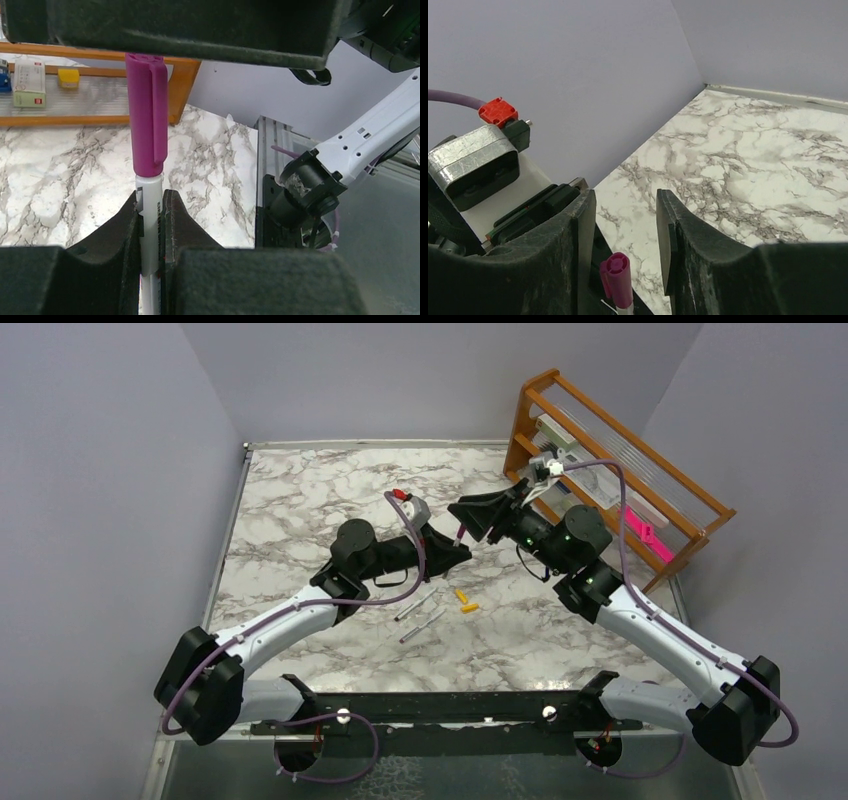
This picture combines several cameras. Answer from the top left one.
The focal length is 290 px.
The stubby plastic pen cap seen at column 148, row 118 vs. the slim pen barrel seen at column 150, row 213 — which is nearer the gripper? The slim pen barrel.
